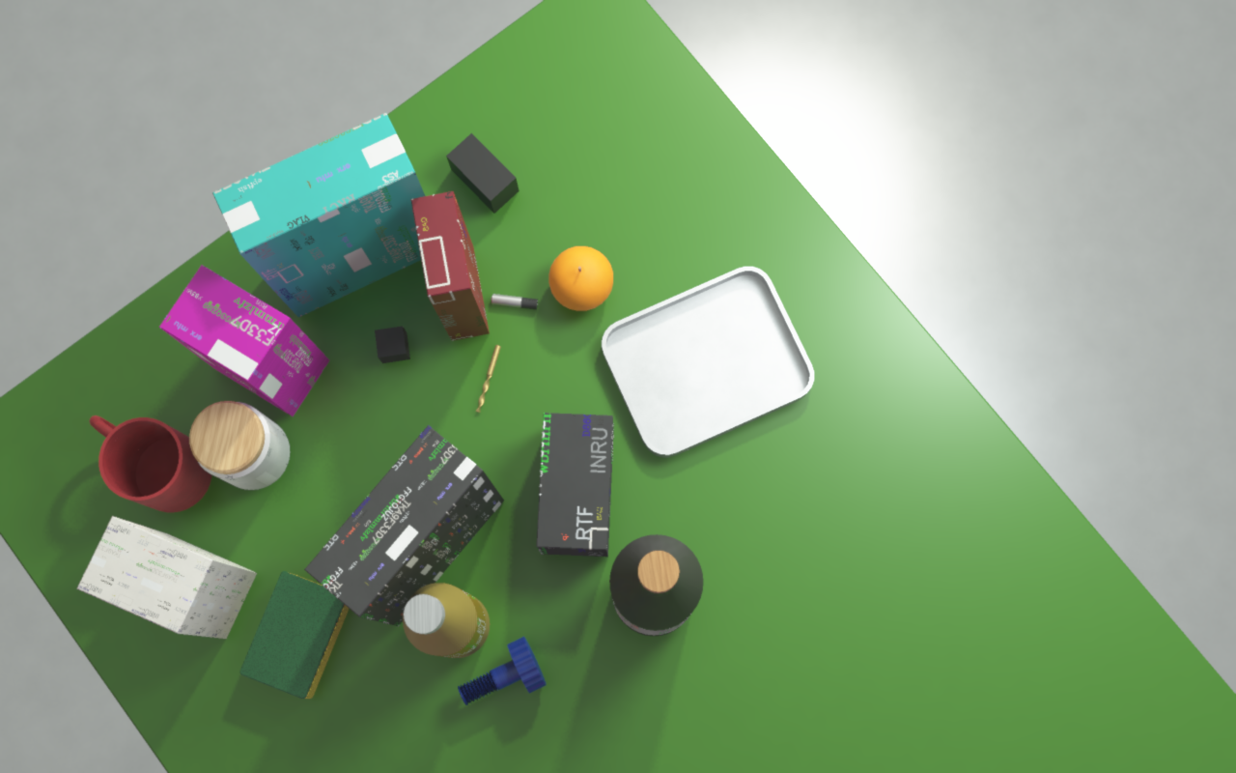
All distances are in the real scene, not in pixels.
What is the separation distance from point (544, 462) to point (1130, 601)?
0.557 meters

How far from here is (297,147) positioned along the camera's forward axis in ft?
7.895

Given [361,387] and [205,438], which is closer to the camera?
[205,438]

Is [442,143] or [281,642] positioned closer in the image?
[281,642]

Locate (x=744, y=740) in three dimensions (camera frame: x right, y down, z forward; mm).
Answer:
(115, 323, 1368)

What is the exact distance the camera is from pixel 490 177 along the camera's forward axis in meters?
1.433

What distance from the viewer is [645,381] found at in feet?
4.693

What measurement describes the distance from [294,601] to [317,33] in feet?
4.403

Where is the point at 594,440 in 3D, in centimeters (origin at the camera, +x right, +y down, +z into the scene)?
(-2.1, 4.8, 134.7)

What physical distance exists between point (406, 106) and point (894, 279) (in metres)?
1.083

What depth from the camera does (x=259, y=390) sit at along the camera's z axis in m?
1.305

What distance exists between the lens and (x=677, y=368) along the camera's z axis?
4.700ft

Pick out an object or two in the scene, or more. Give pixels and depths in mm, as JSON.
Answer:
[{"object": "jar", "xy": [239, 444], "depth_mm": 1319}, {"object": "battery", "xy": [515, 301], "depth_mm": 1439}]

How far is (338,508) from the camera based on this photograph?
4.636 feet

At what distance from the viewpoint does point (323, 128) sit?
241.2cm

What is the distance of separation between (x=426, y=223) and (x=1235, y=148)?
63.31 inches

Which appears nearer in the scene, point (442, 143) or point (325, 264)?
point (325, 264)

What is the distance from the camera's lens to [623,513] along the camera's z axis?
55.48 inches
